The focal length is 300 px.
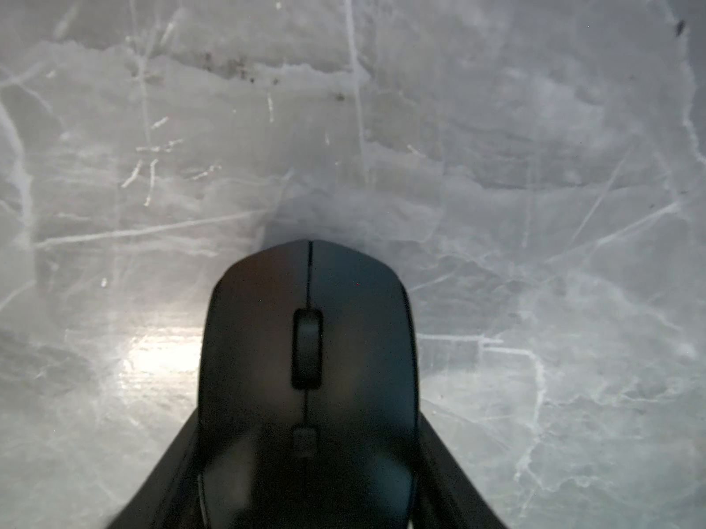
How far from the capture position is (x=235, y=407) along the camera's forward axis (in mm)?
67

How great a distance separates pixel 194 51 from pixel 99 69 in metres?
0.025

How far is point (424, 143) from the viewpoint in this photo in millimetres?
92

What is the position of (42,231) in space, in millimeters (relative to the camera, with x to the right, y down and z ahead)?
(-92, -9, 79)

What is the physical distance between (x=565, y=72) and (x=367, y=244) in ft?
0.246

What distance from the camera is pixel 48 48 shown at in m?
0.068

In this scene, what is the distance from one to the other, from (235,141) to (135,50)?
0.105 ft

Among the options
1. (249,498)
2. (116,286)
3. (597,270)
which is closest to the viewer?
(249,498)

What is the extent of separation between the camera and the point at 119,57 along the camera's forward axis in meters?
0.072

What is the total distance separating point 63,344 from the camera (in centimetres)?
8.9

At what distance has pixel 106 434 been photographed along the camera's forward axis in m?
0.101

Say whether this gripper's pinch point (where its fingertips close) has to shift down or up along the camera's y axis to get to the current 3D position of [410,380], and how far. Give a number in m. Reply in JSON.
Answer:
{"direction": "up", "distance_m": 0.023}

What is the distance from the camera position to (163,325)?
0.093m

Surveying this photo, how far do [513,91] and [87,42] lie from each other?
11.9cm

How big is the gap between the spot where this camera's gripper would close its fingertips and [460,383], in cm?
5.5

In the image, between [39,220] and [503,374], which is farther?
[503,374]

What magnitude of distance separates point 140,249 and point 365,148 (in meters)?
0.074

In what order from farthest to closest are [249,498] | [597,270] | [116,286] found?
1. [597,270]
2. [116,286]
3. [249,498]

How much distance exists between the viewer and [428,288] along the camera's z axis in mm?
106

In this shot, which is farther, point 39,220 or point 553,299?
point 553,299

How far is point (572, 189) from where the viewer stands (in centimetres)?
10.5

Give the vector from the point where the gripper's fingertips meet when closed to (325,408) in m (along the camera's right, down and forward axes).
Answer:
(0.002, -0.018, -0.027)

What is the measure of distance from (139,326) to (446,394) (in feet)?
0.372

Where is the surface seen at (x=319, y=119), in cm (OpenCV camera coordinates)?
(-1.0, -3.9, 8.5)

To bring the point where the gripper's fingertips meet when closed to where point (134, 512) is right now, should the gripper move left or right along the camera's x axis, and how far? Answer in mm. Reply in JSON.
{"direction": "left", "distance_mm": 30}

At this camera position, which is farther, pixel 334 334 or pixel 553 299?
pixel 553 299

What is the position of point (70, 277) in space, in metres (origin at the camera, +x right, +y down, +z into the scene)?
(-0.088, 0.004, 0.084)
